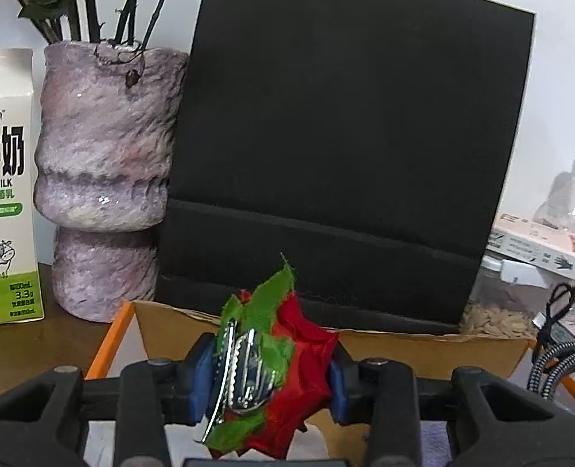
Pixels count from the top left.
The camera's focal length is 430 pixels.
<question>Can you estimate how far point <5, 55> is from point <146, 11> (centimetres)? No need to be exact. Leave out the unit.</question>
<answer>15</answer>
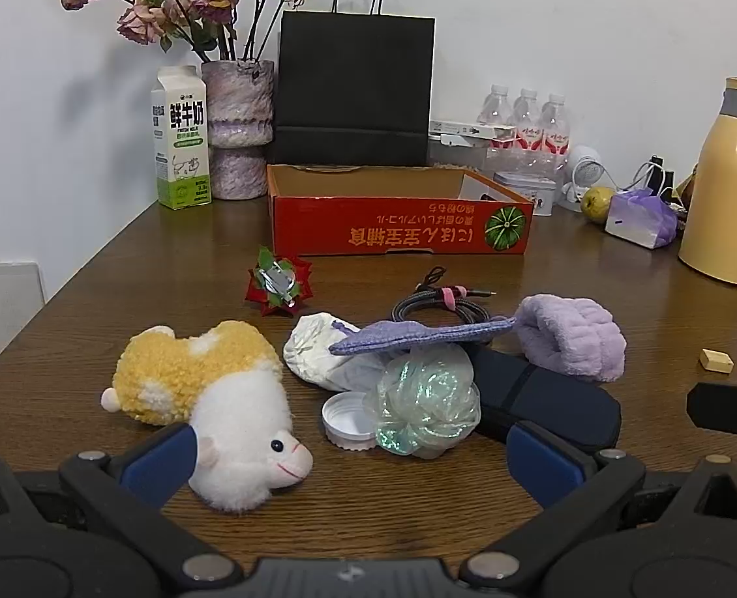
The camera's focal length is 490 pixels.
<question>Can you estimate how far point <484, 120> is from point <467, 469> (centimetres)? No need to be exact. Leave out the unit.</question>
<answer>78</answer>
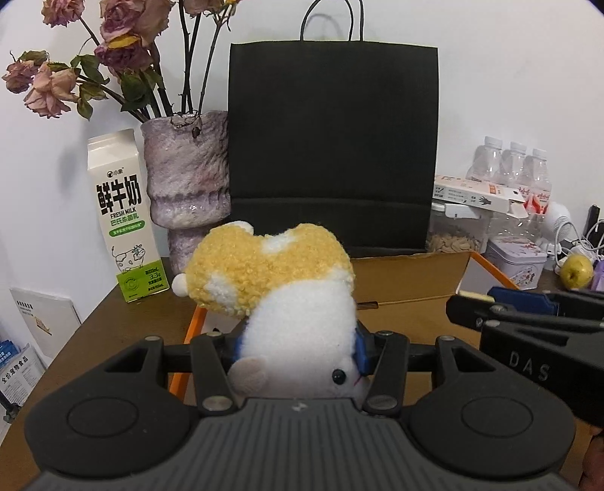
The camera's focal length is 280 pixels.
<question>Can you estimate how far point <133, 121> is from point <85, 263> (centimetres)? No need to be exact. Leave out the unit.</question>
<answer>37</answer>
